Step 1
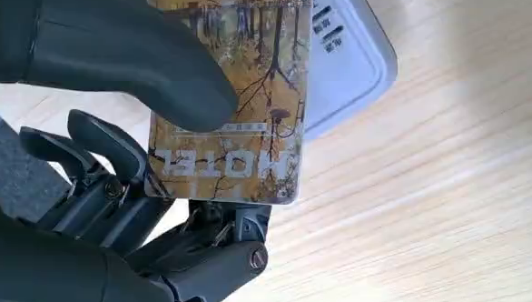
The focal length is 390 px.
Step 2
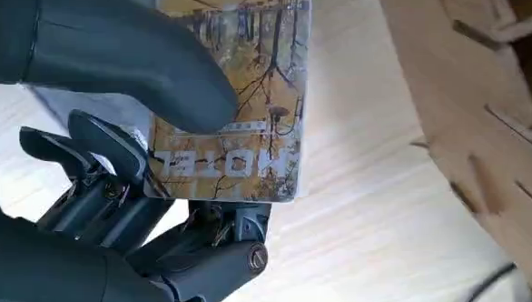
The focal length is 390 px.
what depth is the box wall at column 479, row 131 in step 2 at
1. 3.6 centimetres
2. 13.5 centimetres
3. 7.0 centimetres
2. 13.5 centimetres
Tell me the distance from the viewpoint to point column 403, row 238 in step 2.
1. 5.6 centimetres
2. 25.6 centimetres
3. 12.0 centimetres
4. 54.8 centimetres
2. 25.6 centimetres
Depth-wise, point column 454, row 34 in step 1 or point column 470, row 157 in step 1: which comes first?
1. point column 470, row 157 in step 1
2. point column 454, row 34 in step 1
2. point column 454, row 34 in step 1
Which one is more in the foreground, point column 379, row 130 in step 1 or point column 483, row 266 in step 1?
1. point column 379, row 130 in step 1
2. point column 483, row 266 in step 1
1. point column 379, row 130 in step 1
